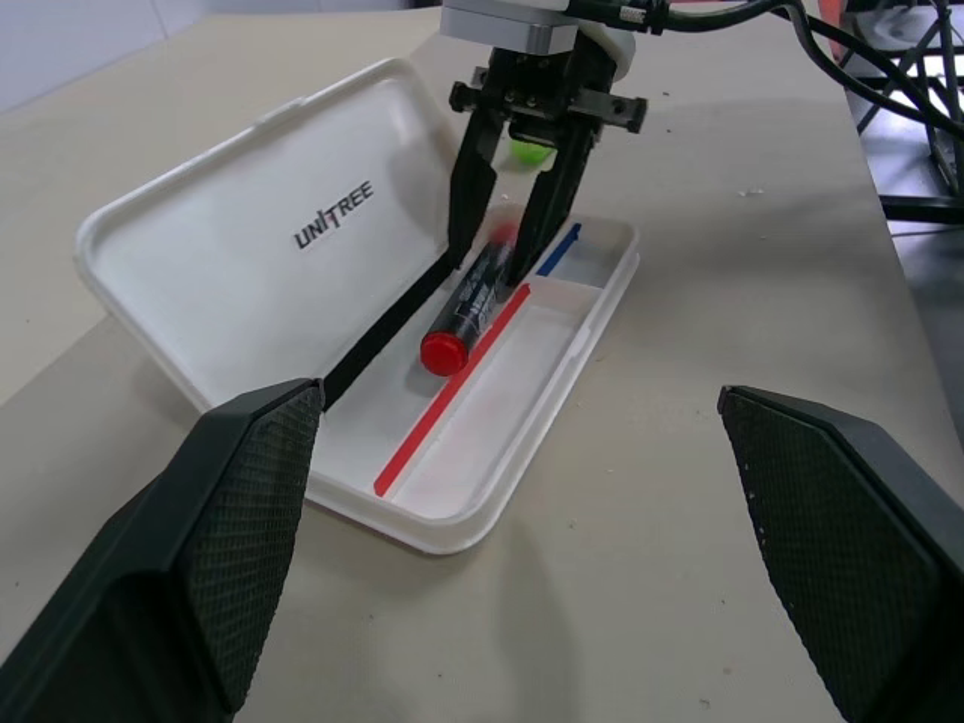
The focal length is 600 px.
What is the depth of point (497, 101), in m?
0.260
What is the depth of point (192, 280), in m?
0.210
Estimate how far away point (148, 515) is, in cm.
6.1
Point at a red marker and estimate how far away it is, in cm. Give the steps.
Position in the image: (470, 298)
Edges: (457, 288), (493, 309)
Size in pixels = sqrt((493 - 457)**2 + (309 - 288)**2) = 42 px
Physical size ~ 1.9 cm
Distance from the camera = focal length * physical size / size in pixels = 600 * 1.9 / 42 = 27.1 cm
